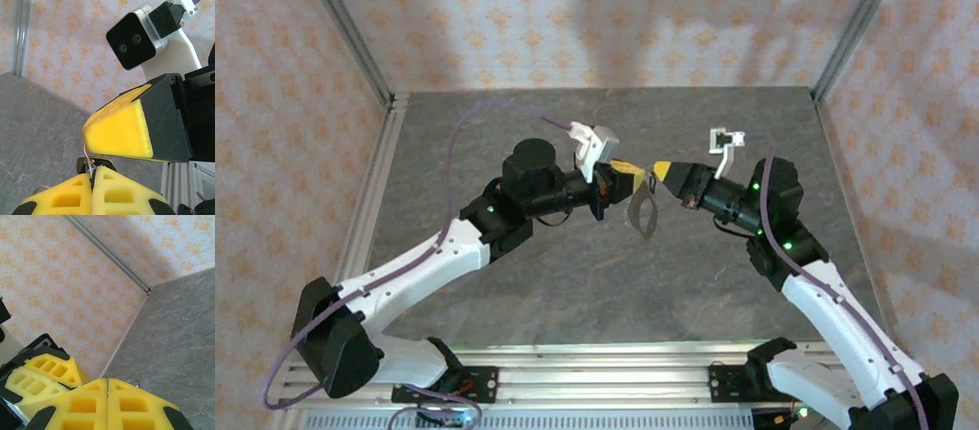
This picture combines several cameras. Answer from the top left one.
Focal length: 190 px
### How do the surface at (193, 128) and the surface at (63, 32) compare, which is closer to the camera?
the surface at (193, 128)

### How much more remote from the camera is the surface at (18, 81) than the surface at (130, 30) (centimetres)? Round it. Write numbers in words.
fifty-six centimetres

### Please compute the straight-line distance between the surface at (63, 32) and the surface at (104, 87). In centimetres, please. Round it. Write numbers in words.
twenty-four centimetres

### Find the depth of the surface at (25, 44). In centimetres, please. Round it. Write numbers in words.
seventy-two centimetres

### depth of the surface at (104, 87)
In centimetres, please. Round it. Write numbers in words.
sixty-nine centimetres

